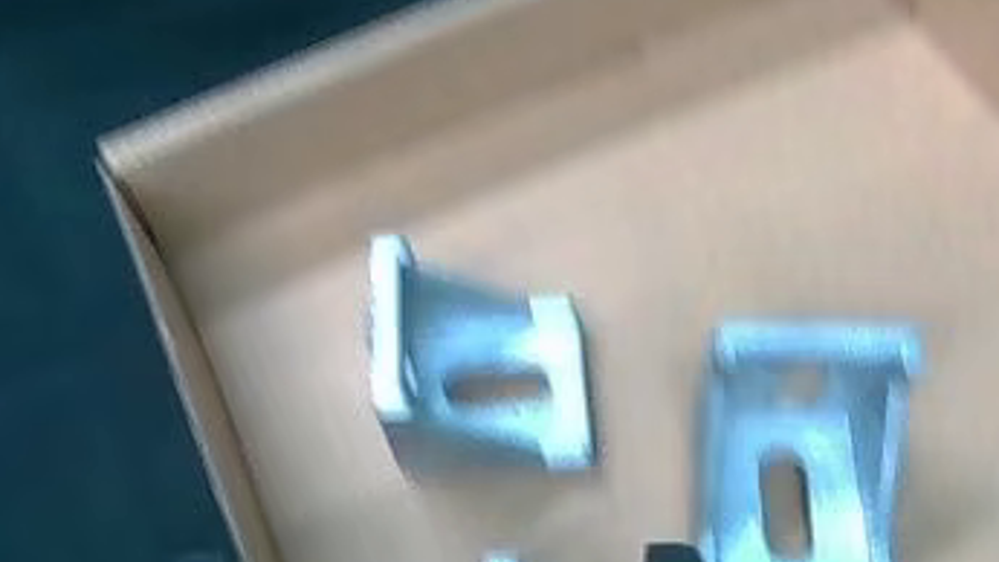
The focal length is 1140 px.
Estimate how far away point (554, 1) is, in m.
0.26
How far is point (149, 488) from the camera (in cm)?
24.6
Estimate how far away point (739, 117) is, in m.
0.28
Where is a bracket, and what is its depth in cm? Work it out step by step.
Pixel: (806, 398)
Edge pixels: (703, 454), (899, 472)
Span in pixels = sqrt((899 - 703)^2 + (472 - 454)^2) = 197 px
Real span ≈ 3.5 cm
Depth = focal length * real span / span in pixels = 1140 * 3.5 / 197 = 20.3 cm
